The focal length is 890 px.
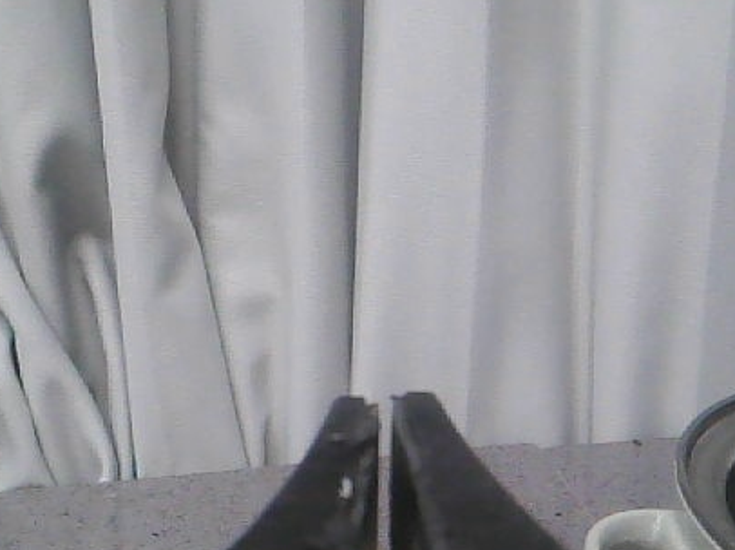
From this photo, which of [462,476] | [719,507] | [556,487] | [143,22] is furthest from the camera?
[556,487]

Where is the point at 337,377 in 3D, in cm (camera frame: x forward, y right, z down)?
(64.0, -2.1, 7.3)

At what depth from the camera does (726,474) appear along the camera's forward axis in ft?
1.142

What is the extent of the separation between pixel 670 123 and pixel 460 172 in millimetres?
148

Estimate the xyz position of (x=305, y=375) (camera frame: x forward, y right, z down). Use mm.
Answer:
(629, -44, 70)

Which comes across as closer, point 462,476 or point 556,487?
point 462,476

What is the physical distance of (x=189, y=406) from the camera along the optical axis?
0.628 meters

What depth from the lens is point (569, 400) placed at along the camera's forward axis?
67.7cm

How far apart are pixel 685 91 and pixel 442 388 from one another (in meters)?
0.263

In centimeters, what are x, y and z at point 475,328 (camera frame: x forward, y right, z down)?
(63.0, 7.6, 3.8)

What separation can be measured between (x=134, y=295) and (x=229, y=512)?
15.5 cm

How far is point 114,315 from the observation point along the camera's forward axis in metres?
0.633

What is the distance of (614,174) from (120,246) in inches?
13.44

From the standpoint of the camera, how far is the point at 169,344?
24.06 inches

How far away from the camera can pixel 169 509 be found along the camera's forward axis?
59.2cm

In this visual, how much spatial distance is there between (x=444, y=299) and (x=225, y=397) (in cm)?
17.0

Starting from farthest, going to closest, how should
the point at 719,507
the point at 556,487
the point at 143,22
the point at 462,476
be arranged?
the point at 556,487, the point at 143,22, the point at 719,507, the point at 462,476

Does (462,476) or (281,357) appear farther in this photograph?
(281,357)

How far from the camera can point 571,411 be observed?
0.680 meters

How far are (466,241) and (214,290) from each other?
0.589ft

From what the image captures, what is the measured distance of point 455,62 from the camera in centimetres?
57.3

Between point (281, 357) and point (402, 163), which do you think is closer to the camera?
point (402, 163)

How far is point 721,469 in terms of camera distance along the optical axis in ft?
1.146
